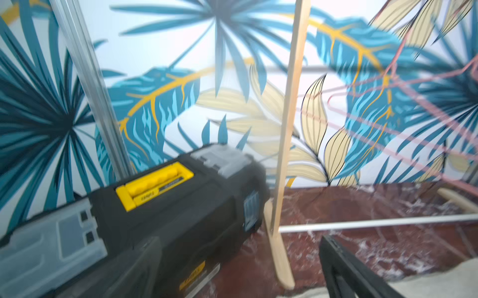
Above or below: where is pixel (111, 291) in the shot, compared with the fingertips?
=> Pixel (111, 291) appears below the fingertips in the shot.
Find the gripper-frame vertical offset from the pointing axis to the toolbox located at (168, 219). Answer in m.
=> You'd move 0.107 m down.
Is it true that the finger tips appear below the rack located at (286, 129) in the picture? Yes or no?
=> Yes.
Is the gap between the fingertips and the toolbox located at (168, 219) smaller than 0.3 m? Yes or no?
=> Yes.
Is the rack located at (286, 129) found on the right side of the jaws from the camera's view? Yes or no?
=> Yes.
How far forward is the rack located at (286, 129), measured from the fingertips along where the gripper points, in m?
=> 0.208 m ahead.
